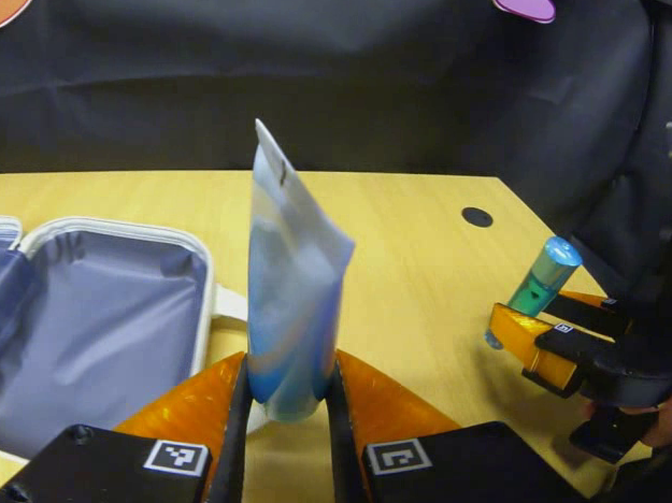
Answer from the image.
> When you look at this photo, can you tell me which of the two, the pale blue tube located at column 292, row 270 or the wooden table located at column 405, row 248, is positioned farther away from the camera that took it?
wooden table
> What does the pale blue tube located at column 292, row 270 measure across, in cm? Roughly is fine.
3
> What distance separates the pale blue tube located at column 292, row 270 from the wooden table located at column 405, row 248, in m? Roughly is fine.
0.36
